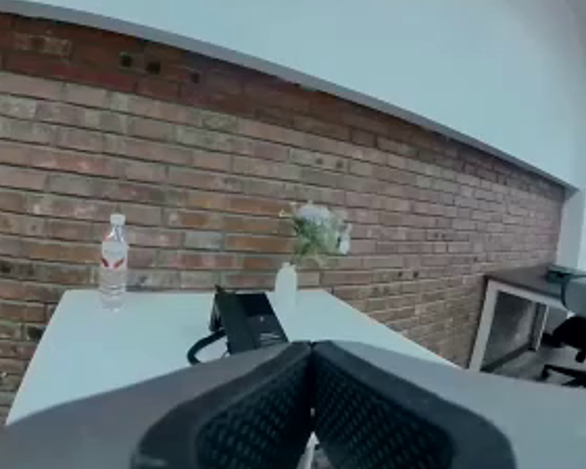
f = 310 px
Point 61,48 is it farther from camera than point 484,292?
no

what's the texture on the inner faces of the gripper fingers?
small bumpy grid pattern

The telephone near 245,324: more than 41 centimetres from the lens or not?
yes

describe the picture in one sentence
A dark gripper points at a white table holding a water bottle, a black desk phone and a white vase of flowers, with a brick wall behind and another desk and chair off to the right.

Work out how far point 368,21 is from the camera's viewpoint. In centimeters, please.
88.6 centimetres

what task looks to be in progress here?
gripper reaching toward a desk phone

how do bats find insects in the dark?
Most use echolocation, making high-pitched calls and listening for the echoes.

Please report the distance between the lens and point 144,107. In centimeters, please.
77.8 centimetres

